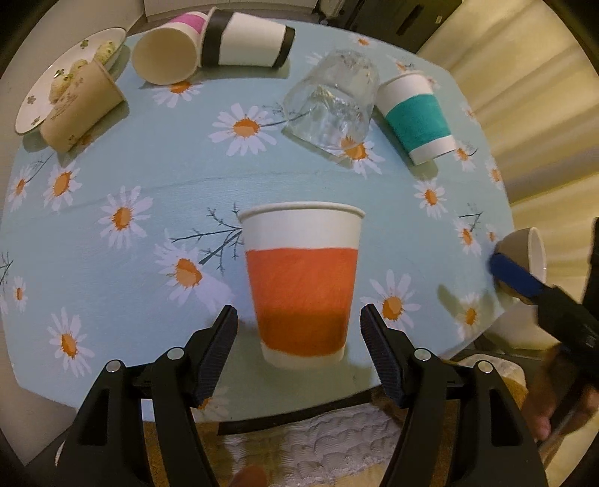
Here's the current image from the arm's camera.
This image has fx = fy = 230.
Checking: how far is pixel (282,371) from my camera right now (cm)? 16.4
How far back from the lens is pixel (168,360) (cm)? 6.7
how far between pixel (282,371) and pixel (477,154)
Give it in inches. 16.8
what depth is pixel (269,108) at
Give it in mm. 194
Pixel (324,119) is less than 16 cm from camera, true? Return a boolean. false
